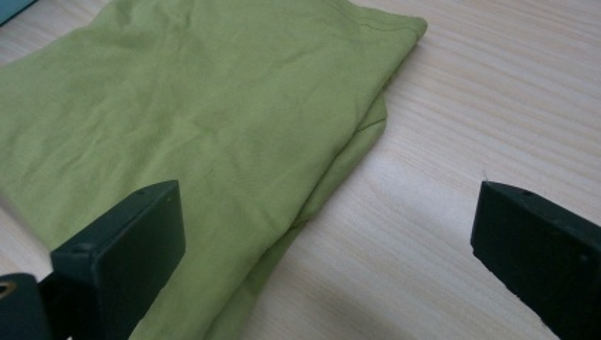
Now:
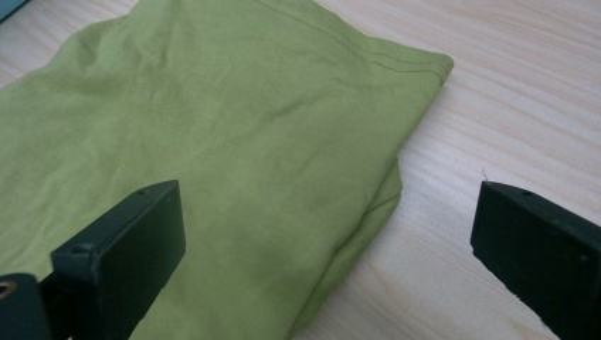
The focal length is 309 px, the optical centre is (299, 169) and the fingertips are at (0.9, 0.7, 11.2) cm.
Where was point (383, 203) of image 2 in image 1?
[372, 124]
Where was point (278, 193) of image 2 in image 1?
[287, 116]
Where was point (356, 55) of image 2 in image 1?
[348, 19]
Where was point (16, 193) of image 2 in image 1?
[70, 116]
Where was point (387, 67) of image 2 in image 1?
[374, 27]
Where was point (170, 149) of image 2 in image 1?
[195, 90]
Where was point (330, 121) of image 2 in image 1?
[328, 64]
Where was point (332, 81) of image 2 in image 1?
[329, 36]
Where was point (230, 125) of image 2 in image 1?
[245, 71]
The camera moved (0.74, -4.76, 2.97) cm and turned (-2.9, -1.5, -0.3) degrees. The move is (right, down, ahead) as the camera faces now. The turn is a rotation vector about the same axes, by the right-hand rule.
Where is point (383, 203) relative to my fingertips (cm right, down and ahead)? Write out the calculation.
In image 1: (372, 124)
Lens distortion: small
Corrected for the turn = (372, 124) rotated by (2.9, 1.5, 0.3) degrees = (382, 108)
Parallax in y = 108 - 203 = -95 px
Pixels from centre = 108 - 169 = -61 px
Depth = (focal length * move down - pixels from centre * move ahead) / parallax = (309 * (-4.76) - (-61) * 2.97) / (-95) = (-1470.84 - (-181.17)) / (-95) = -1289.67 / (-95) = 13.6 cm
Right of the camera = (x - centre x) * depth / focal length = (383 - 299) * 13.6 / 309 = 3.7 cm
Down from the camera = (y - centre y) * depth / focal length = (203 - 169) * 13.6 / 309 = 1.5 cm
From the fingertips = (right, down, depth) - fingertips = (3.7, 1.5, 13.6) - (0.9, 0.7, 11.2) = (2.8, 0.8, 2.4) cm
Between the fingers? no
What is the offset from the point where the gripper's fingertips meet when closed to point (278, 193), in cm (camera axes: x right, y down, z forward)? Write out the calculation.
In image 1: (287, 116)
Lens distortion: small
Corrected for the turn = (287, 116) rotated by (2.9, 1.5, 0.3) degrees = (295, 100)
Parallax in y = 100 - 193 = -93 px
Pixels from centre = 100 - 169 = -69 px
Depth = (focal length * move down - pixels from centre * move ahead) / parallax = (309 * (-4.76) - (-69) * 2.97) / (-93) = (-1470.84 - (-204.93)) / (-93) = -1265.91 / (-93) = 13.6 cm
Right of the camera = (x - centre x) * depth / focal length = (278 - 299) * 13.6 / 309 = -0.9 cm
Down from the camera = (y - centre y) * depth / focal length = (193 - 169) * 13.6 / 309 = 1.1 cm
From the fingertips = (right, down, depth) - fingertips = (-0.9, 1.1, 13.6) - (0.9, 0.7, 11.2) = (-1.8, 0.4, 2.4) cm
Between the fingers? no
